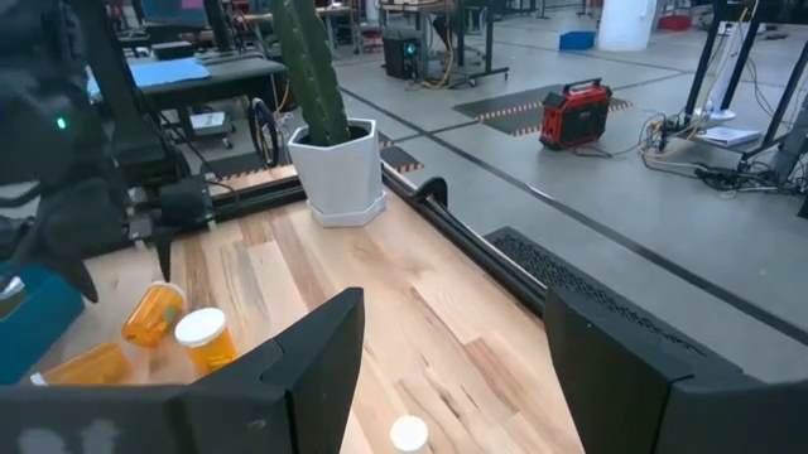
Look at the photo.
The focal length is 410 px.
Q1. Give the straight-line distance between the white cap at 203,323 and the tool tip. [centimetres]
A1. 36

